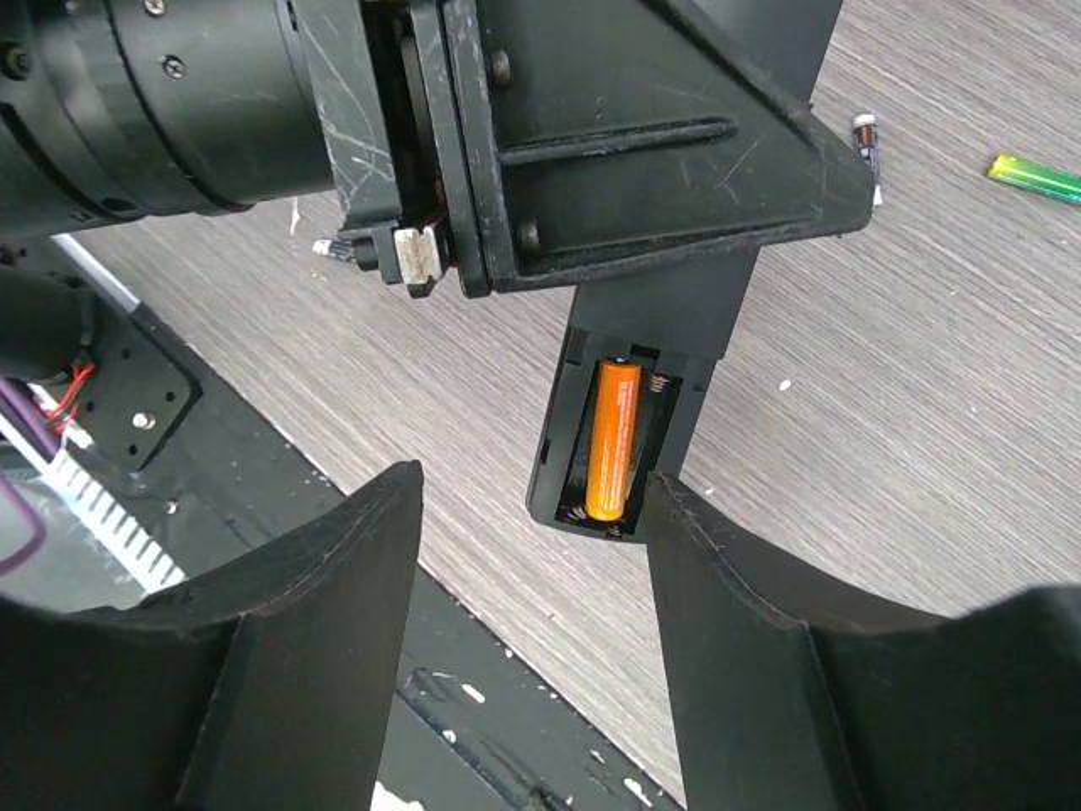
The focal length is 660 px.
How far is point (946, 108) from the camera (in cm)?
29.8
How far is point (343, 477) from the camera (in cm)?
36.3
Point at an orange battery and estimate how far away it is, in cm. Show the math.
Location: (617, 387)
Edge pixels: (591, 438), (633, 443)
Size in pixels = √((633 - 591)² + (443 - 438)²) = 42 px
Physical size ≈ 1.0 cm
Distance from the camera = focal length · physical size / size in pixels = 660 · 1.0 / 42 = 15.7 cm
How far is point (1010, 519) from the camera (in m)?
0.29
